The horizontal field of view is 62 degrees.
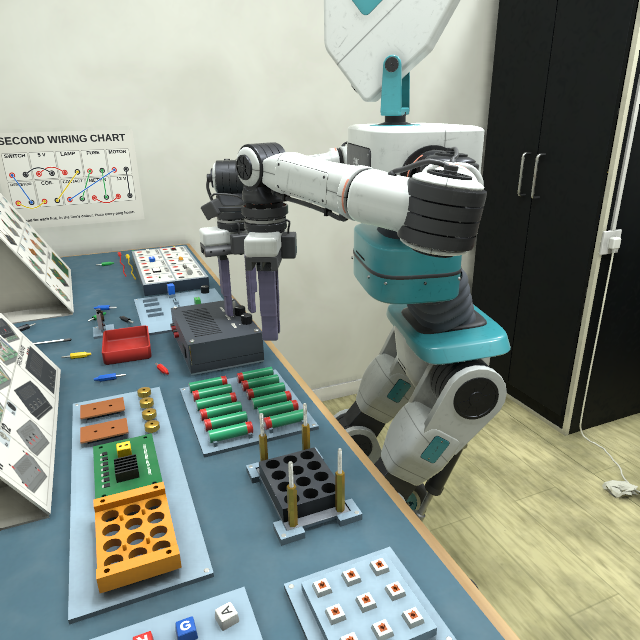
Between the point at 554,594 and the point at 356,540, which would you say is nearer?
the point at 356,540

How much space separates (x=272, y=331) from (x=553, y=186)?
1.58 meters

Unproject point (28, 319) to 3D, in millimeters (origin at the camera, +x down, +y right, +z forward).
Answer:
(-1, -689, 1260)

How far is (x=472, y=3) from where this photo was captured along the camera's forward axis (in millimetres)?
2101

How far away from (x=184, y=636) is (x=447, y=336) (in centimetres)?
80.9

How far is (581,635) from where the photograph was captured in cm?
135.6

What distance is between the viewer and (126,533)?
58.5 cm

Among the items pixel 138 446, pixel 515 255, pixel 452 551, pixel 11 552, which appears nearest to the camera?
pixel 11 552

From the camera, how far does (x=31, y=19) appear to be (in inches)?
62.29

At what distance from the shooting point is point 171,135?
183.8 cm

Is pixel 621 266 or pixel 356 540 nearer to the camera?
pixel 356 540

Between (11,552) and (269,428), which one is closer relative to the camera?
(11,552)

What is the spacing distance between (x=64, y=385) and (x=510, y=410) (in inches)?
76.12

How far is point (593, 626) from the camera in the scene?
1.38m

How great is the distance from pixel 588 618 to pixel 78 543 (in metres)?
1.37

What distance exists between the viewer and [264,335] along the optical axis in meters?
0.85

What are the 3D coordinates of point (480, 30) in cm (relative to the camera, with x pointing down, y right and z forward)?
(-116.9, 64.8, 215.3)

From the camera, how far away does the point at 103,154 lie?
1.77 m

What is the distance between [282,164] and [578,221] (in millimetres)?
1571

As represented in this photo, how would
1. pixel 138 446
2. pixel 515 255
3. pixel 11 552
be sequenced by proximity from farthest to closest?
1. pixel 515 255
2. pixel 138 446
3. pixel 11 552

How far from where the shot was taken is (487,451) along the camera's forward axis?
208.3cm

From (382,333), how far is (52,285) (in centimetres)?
151.6

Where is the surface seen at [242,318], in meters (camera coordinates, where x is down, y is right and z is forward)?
(-0.003, -0.151, 1.036)
